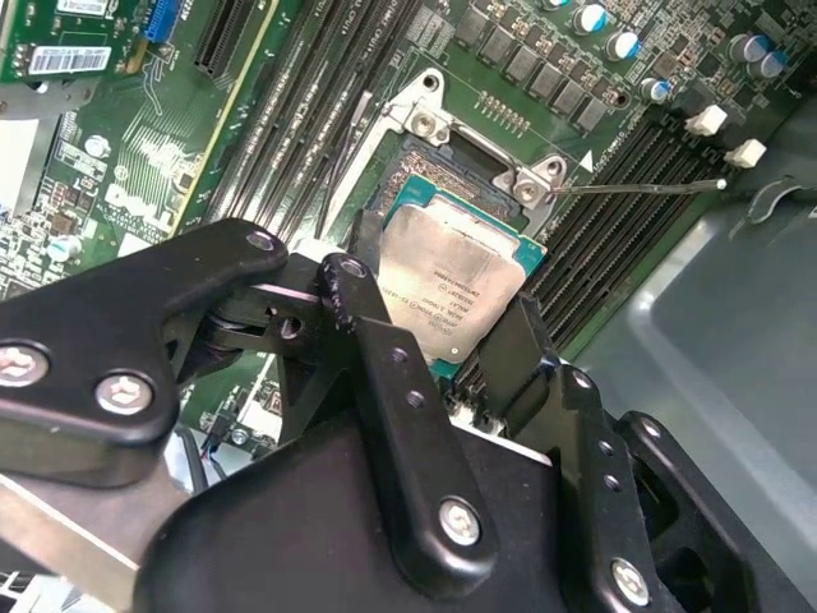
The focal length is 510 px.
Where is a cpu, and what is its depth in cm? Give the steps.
Position in the image: (462, 285)
Opposite edges: (380, 237), (500, 317)
Size in the image = √((500 - 380)² + (317 - 237)²) = 144 px
Physical size ≈ 4.4 cm
Distance from the camera = focal length · physical size / size in the image = 510 · 4.4 / 144 = 15.6 cm
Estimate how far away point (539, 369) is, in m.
0.129
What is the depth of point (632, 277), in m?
0.213
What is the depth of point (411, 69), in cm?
17.6
